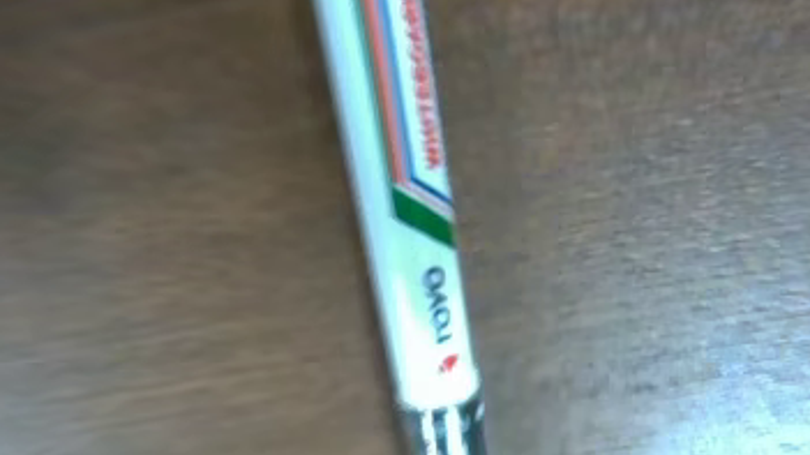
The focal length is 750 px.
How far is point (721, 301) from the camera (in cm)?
14.2
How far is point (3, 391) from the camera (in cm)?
15.4
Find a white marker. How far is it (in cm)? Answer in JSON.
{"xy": [444, 439], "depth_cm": 13.9}
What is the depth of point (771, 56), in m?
0.125
